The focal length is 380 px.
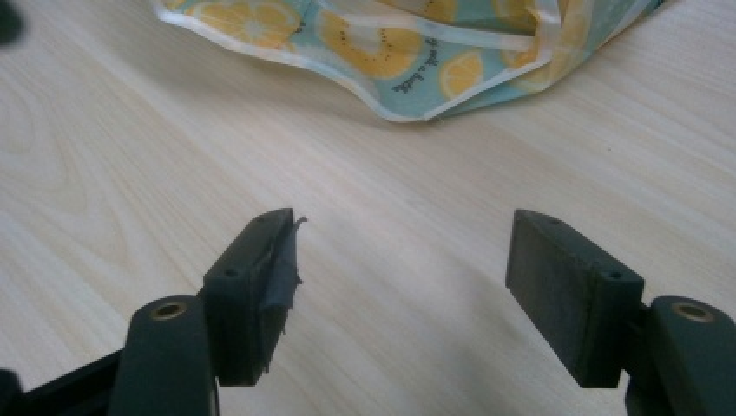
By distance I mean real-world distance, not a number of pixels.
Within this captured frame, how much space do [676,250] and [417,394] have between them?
9.6 cm

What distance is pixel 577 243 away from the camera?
0.253ft

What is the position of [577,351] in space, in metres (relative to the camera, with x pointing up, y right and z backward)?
(-0.027, 0.040, -0.071)

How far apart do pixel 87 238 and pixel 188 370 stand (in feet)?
0.39

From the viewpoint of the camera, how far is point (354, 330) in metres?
0.12

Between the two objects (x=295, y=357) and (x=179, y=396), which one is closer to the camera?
(x=179, y=396)

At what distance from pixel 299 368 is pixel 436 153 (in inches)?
3.54

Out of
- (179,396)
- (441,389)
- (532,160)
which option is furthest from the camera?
(532,160)

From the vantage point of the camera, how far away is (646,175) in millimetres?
136

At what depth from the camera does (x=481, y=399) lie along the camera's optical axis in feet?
0.35

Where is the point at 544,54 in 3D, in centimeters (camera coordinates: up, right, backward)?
(6.1, 7.0, -14.8)

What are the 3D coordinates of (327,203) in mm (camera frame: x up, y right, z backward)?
(1, -15, -139)

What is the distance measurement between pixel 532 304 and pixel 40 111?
21.3cm

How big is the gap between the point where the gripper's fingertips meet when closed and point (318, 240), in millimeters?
33

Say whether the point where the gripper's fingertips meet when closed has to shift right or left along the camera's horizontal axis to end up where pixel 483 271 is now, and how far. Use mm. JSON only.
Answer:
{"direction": "right", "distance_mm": 29}

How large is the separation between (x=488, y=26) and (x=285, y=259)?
0.14 metres

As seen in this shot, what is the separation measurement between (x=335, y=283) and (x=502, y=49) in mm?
120

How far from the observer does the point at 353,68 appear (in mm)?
157

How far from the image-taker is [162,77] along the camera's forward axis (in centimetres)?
17.3

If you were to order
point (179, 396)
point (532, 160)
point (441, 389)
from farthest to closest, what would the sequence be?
point (532, 160), point (441, 389), point (179, 396)

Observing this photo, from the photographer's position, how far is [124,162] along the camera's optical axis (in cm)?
15.3

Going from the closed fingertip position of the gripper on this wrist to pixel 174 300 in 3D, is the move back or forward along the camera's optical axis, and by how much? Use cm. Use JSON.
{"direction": "back", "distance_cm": 4.8}

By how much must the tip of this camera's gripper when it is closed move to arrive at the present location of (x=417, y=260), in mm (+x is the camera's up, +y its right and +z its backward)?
(-11, 8, -15)

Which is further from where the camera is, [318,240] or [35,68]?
[35,68]

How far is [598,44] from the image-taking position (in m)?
0.15

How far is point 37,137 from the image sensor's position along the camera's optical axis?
16.2 centimetres
